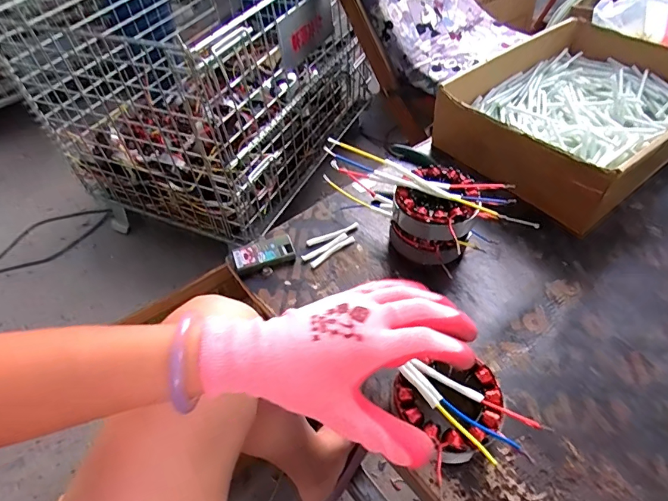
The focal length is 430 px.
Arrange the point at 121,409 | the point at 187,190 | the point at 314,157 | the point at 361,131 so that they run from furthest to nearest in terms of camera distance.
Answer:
the point at 361,131
the point at 314,157
the point at 187,190
the point at 121,409

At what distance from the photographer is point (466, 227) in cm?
43.1

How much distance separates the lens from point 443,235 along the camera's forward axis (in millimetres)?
428

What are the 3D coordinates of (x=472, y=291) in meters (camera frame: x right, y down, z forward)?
(0.144, 0.043, 0.451)

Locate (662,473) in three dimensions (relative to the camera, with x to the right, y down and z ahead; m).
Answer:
(0.255, 0.173, 0.335)

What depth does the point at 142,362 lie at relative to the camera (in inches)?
10.97

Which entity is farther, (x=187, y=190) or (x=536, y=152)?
(x=187, y=190)

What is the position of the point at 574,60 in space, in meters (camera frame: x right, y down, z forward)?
(0.369, -0.292, 0.663)

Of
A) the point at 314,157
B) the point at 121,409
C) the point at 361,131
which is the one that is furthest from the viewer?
the point at 361,131

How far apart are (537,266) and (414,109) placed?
0.80 metres

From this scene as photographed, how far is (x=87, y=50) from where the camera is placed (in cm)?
115.6

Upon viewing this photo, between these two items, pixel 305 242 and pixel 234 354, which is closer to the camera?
pixel 234 354

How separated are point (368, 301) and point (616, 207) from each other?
40.0cm

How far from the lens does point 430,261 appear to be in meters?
0.46

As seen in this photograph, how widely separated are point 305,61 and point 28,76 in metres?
0.71

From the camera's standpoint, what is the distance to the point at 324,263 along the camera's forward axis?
486 millimetres

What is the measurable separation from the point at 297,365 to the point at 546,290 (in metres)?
0.30

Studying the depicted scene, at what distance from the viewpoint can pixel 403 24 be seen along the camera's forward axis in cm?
107.7

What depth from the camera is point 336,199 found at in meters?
0.55

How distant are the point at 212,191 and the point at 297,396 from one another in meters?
0.87

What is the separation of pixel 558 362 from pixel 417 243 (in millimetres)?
171

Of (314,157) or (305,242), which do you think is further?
(314,157)

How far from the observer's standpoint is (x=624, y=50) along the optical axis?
2.097 feet
